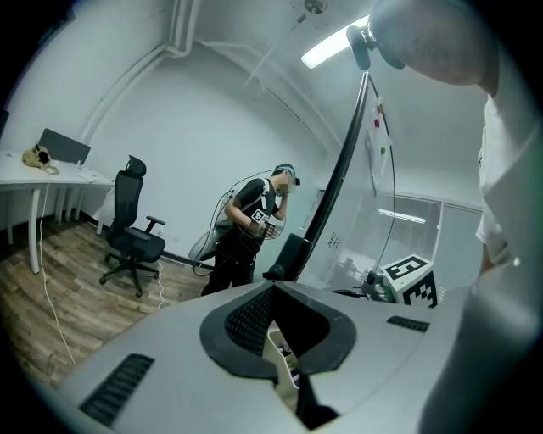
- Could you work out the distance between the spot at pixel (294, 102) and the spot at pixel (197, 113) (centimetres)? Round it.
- 175 cm
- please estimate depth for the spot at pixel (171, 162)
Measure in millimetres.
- 1421 mm
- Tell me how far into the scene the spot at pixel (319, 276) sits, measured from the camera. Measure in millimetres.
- 224 mm
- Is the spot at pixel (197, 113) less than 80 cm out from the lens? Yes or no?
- No
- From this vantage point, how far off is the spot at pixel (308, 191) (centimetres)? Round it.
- 267 cm
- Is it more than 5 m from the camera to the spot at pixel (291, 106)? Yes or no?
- No
